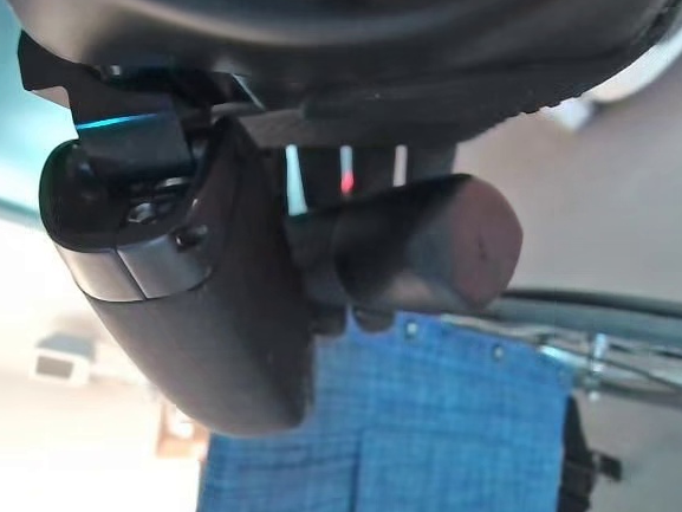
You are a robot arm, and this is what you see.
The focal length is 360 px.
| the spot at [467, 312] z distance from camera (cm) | 8.7 |
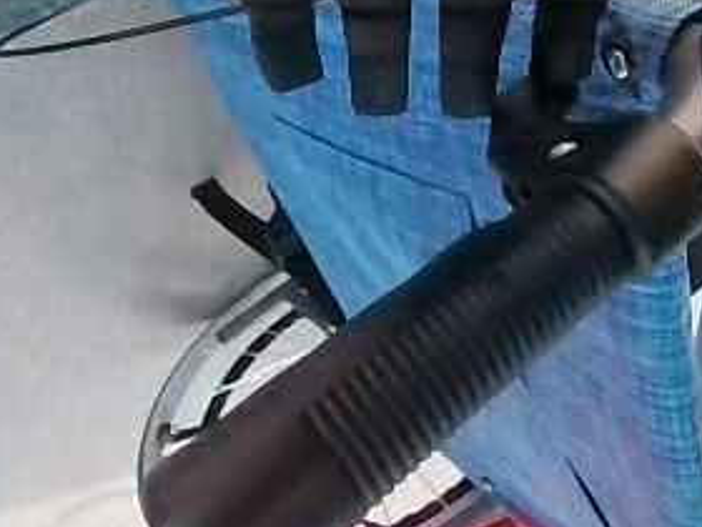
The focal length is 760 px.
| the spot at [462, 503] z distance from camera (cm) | 61.7 |
